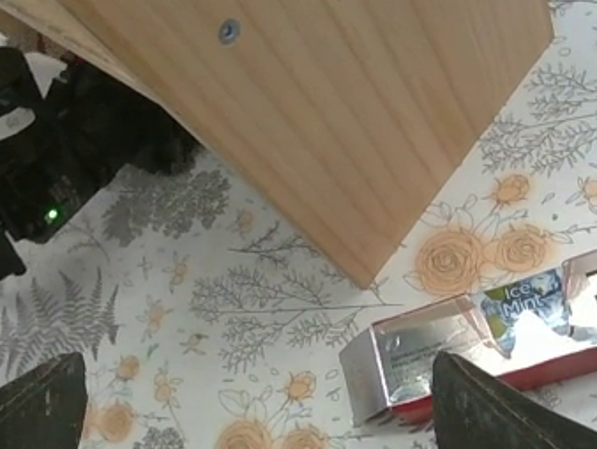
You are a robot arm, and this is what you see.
Which object, point (340, 18) or point (419, 361), has more distance to the camera?
=> Point (419, 361), it's more distant.
camera to point (385, 121) distance pls
Use mm.
=> Its depth is about 365 mm.
Point (115, 368) and point (371, 315): which one is nearer to the camera?
=> Closer: point (371, 315)
Quick one: depth of point (341, 7), in mm?
=> The depth is 306 mm.
